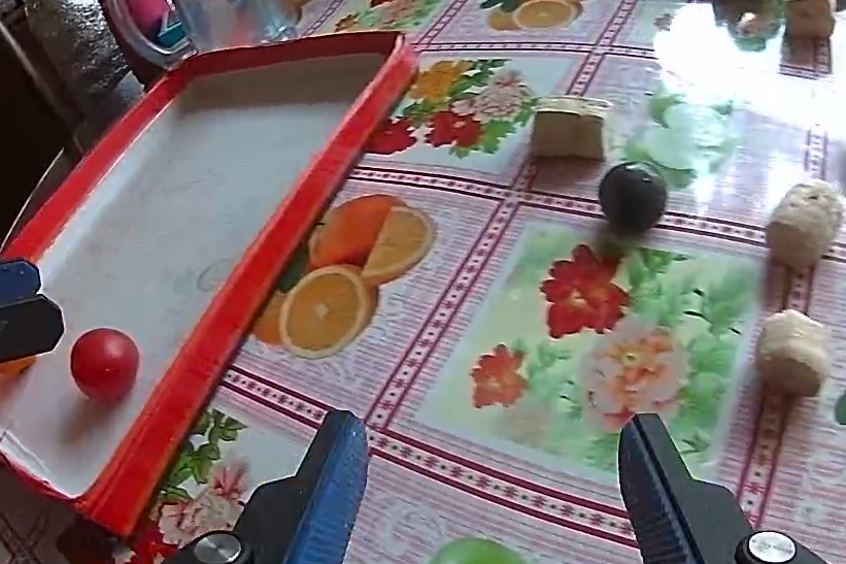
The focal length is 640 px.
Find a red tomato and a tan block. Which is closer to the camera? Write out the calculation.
Red tomato: at (104, 364), depth ~ 23.1 cm
Tan block: at (568, 127), depth ~ 27.2 cm
Depths: 23.1 < 27.2
Closer: red tomato
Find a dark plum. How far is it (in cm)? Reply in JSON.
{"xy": [633, 196], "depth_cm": 23.6}
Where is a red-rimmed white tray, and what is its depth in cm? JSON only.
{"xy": [308, 214], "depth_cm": 27.9}
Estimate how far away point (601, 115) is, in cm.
26.6
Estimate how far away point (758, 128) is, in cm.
27.1
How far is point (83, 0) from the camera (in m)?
0.685
